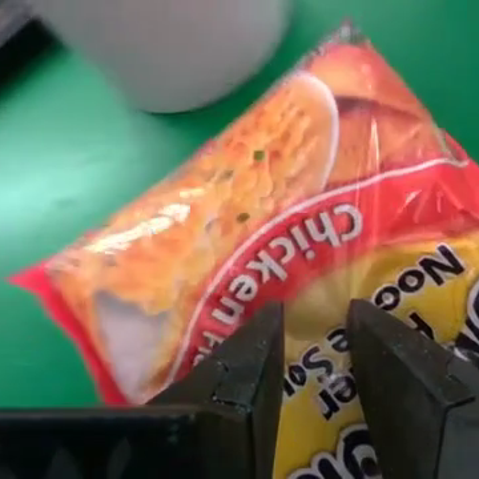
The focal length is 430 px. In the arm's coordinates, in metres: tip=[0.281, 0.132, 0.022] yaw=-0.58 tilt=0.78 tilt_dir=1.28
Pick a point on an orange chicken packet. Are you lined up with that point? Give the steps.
Orange chicken packet: pixel (302, 253)
Going straight down, the gripper lands at: (319, 318)
Gap right in the image ≈ -0.002 m
Gap up in the image ≈ 0.016 m
Image right, in the arm's axes = (cos(yaw), sin(yaw)) = (cos(-0.58), sin(-0.58)) = (0.836, -0.548)
Image up, in the arm's axes = (-sin(yaw), cos(yaw)) = (0.548, 0.836)
Move = gap right × image right + gap up × image up = -0.002 × (0.836, -0.548) + 0.016 × (0.548, 0.836) = (0.007, 0.014) m
Target = tip + move = (0.281, 0.132) + (0.007, 0.014) = (0.288, 0.146) m
Length of the move = √(0.007² + 0.014²) = 0.016 m
Lined up (within 0.02 m)? 0.016 < 0.02, so yes
